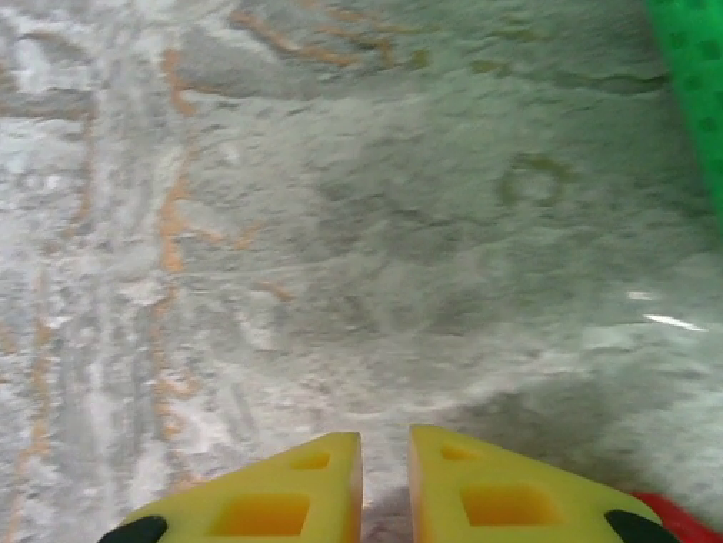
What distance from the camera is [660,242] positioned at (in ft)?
0.364

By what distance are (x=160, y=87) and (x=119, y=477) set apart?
0.275 ft

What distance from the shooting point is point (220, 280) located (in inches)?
4.60

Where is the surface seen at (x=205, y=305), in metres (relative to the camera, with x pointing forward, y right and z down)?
(0.118, -0.033, 0.007)

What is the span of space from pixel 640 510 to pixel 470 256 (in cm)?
5.9

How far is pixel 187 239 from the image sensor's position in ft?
0.381

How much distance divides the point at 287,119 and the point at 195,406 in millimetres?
64

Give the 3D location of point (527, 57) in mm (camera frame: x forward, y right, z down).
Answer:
(107, 33, -42)

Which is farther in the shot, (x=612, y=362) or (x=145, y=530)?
(x=612, y=362)

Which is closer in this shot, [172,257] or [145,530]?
[145,530]

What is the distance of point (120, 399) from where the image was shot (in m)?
0.122

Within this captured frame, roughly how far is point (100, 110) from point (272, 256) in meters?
0.046

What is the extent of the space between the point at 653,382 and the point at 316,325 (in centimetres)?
7.1

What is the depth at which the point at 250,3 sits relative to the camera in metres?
0.109

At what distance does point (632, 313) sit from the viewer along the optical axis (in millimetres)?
113

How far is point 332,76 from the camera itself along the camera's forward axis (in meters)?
0.110

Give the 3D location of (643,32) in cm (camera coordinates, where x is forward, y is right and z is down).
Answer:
(10.5, 5.6, -4.7)

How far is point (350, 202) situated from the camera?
0.113 meters

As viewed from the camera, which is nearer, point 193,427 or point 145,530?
point 145,530

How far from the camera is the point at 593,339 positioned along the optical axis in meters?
0.115

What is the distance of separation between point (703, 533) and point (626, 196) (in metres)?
0.072
